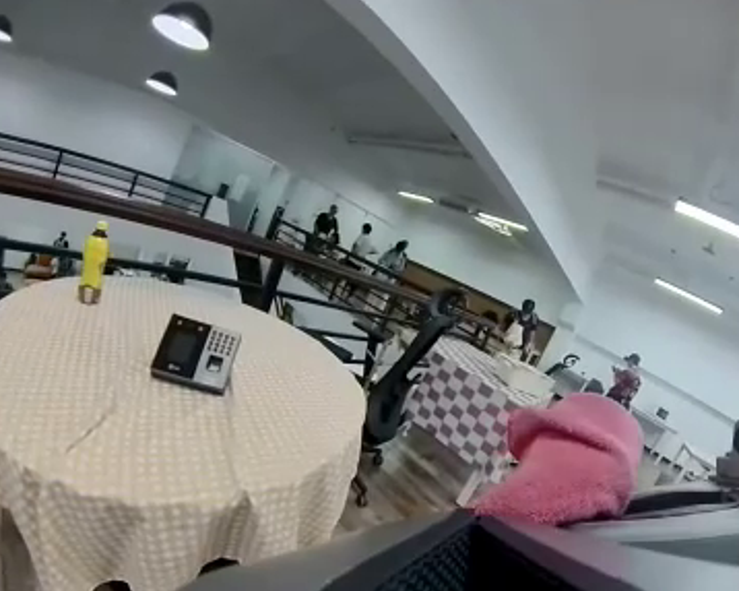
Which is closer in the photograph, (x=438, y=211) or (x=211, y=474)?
(x=211, y=474)

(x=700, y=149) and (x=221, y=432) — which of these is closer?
(x=221, y=432)

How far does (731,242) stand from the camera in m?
2.83

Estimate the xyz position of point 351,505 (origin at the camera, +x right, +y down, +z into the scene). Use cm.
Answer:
(-16.4, 114.9, 153.9)

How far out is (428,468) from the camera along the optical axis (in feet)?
6.85

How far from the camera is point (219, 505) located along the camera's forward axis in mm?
439

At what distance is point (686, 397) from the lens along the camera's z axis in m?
4.06

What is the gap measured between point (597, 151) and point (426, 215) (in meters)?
5.37

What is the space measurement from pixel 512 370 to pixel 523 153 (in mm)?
2173

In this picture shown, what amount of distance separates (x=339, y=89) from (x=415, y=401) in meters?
6.55

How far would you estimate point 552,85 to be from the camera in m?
2.53

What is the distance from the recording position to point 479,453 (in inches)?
67.68

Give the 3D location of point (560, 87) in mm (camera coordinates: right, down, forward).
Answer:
(1730, -2244, 2588)

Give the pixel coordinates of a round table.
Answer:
[120,459]

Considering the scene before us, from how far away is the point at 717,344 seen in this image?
3.86 metres

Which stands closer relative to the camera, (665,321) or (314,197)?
(665,321)

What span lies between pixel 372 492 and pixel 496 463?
79.3 centimetres

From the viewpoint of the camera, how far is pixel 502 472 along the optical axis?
157.4 cm
